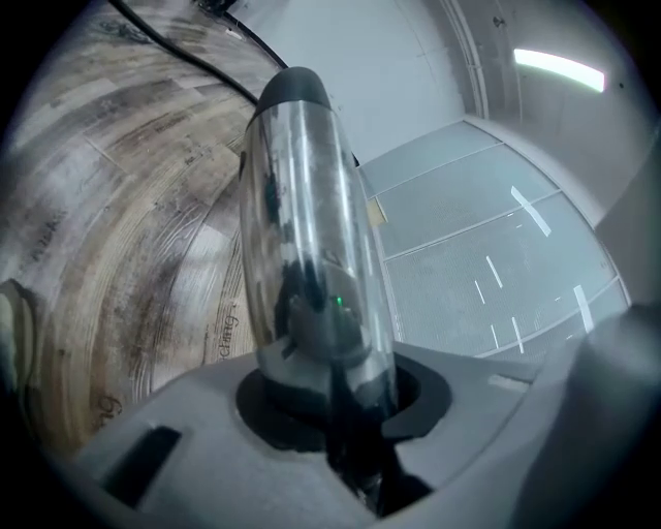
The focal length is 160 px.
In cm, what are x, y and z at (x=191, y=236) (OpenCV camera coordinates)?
(-28.5, -5.2, 24.4)

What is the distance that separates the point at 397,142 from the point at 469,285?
274.5 centimetres

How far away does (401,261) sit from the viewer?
1.518 m

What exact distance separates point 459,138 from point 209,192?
314.1 centimetres

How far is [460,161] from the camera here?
1.523m

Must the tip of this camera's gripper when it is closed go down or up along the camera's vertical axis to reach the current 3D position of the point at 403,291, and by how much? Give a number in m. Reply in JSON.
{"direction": "down", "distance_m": 0.223}

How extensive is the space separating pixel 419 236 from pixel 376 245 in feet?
1.622

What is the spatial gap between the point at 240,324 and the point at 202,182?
1.129 ft

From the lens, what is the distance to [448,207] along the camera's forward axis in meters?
1.420

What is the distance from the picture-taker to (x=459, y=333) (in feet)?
3.153

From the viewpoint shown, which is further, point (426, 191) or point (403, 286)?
point (426, 191)

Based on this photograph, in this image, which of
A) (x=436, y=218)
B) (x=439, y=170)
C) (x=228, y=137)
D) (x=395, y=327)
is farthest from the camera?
(x=439, y=170)

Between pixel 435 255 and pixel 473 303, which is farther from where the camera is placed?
pixel 435 255

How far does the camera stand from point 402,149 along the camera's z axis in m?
2.292

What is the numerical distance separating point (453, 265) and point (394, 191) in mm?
1288

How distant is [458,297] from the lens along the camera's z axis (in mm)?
1075

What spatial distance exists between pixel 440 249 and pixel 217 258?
1.624 metres

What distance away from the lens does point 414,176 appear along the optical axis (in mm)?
1876

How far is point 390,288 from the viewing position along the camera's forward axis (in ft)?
4.826

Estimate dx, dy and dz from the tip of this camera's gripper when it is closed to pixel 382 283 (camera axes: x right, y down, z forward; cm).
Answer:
(47.4, 16.4, 143.5)

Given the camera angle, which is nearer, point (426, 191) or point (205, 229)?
point (205, 229)

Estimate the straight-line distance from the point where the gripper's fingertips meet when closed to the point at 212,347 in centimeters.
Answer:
27.0

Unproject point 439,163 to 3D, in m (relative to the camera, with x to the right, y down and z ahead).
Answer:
(1.437, -1.361, 1.710)

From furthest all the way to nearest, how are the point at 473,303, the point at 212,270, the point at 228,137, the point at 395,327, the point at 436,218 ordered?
the point at 436,218 → the point at 395,327 → the point at 473,303 → the point at 228,137 → the point at 212,270

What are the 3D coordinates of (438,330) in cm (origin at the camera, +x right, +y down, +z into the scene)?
(82.8, 54.6, 106.7)

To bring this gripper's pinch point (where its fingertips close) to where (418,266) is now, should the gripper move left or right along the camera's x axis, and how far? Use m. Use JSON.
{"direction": "right", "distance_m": 0.789}

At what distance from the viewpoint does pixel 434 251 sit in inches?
53.16
